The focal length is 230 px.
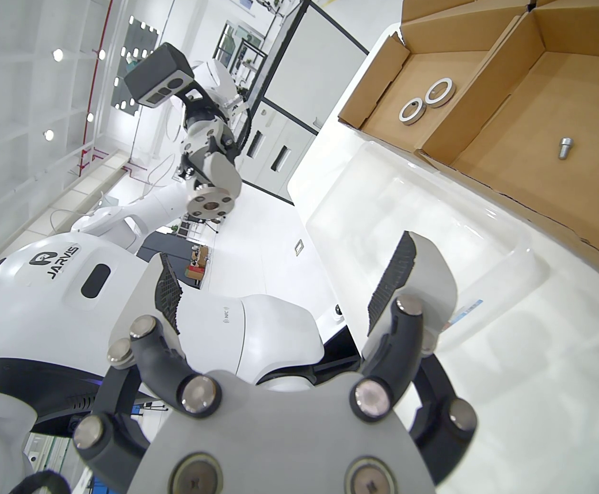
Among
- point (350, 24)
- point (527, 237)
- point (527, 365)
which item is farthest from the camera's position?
point (350, 24)

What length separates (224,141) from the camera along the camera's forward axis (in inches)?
11.34

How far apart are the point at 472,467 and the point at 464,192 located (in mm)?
327

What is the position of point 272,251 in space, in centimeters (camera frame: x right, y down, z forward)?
(-36.2, 4.4, 277.8)

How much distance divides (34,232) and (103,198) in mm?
1497

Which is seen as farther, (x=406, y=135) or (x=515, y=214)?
(x=406, y=135)

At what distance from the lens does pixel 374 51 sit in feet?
2.11

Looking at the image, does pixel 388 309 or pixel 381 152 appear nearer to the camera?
pixel 388 309

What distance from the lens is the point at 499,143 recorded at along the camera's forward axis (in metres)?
0.30

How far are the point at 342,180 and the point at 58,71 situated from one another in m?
6.12

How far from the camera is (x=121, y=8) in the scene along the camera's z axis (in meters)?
3.71

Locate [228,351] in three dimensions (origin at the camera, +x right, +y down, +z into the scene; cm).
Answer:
(-13.3, 18.7, 40.9)

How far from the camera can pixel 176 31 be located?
432.0 cm

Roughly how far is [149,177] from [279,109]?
19.956 ft

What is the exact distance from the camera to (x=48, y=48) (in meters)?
2.99

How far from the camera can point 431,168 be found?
381 mm

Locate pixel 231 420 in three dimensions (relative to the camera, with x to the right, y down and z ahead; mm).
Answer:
(-16, 40, 52)

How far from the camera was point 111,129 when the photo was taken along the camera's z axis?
5.04 metres

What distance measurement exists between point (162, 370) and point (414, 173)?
1.480 ft

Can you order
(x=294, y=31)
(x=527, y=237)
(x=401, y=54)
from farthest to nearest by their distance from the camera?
(x=294, y=31) > (x=401, y=54) > (x=527, y=237)

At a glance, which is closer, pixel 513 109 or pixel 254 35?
pixel 513 109

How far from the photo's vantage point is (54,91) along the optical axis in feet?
11.53

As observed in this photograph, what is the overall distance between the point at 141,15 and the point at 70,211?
4436 millimetres
